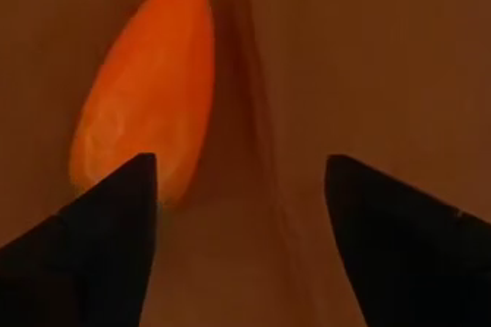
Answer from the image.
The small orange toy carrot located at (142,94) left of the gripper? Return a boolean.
True

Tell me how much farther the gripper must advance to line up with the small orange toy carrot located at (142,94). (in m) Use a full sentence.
For the fingertips to be even with the small orange toy carrot located at (142,94), the arm must advance 0.037 metres.

